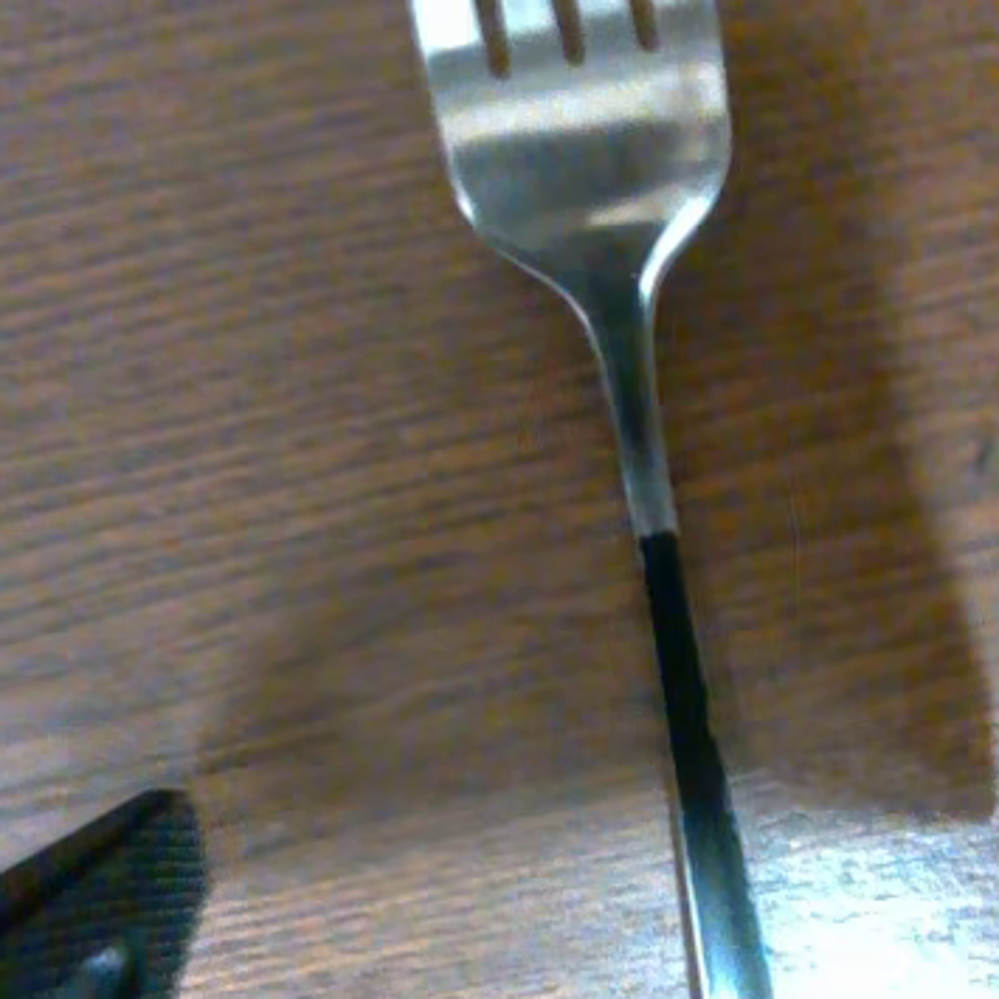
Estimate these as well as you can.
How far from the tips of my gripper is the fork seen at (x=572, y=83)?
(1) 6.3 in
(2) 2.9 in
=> (2) 2.9 in
